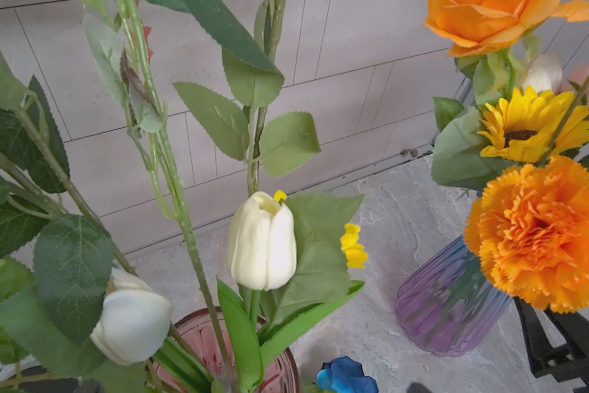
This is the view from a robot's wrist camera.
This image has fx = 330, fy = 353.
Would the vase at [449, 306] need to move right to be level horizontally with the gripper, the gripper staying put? No
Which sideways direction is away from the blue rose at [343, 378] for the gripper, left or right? Left
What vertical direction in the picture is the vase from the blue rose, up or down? Up
